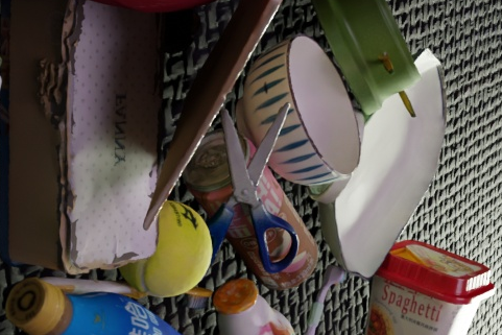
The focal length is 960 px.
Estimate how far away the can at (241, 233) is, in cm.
73.7
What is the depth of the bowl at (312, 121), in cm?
74.3
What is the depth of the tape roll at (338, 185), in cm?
82.1
